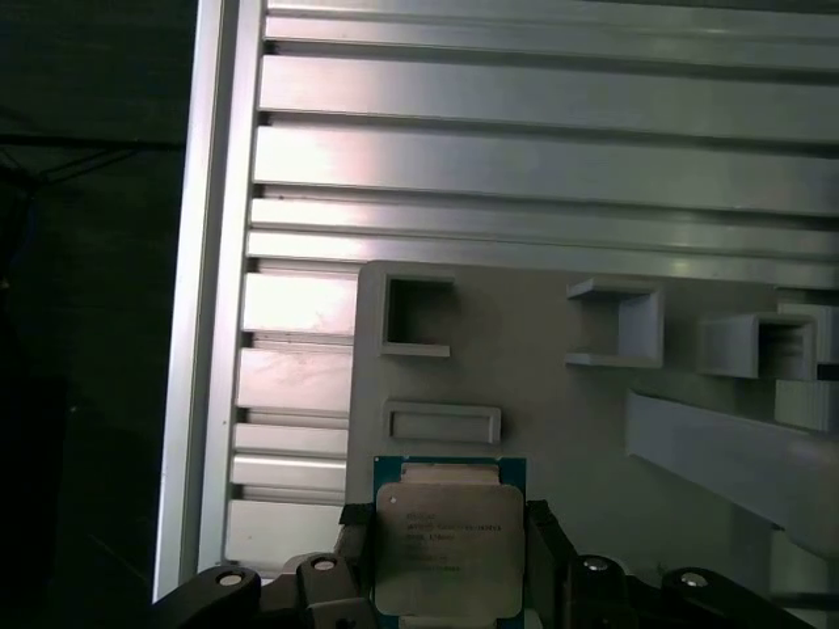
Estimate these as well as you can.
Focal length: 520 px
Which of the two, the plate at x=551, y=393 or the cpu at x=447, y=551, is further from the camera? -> The plate.
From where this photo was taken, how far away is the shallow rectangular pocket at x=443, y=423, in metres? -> 0.255 metres.
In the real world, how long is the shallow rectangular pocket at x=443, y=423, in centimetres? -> 5.6 centimetres.
